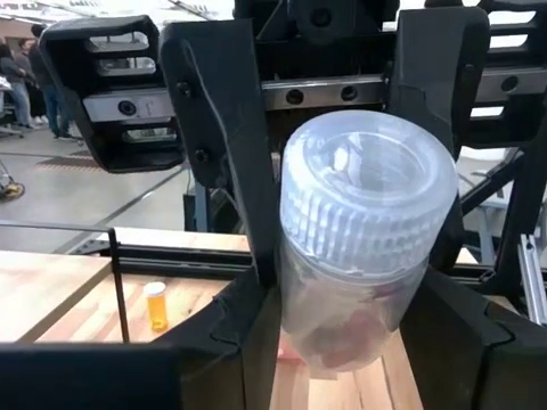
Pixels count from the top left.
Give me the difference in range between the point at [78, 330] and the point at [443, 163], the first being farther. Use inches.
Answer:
17.4 inches.
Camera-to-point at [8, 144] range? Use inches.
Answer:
187.1 inches.
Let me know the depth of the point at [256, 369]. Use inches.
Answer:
2.6 inches.
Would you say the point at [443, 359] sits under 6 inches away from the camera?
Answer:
Yes.
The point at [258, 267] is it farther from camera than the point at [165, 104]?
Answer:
No.
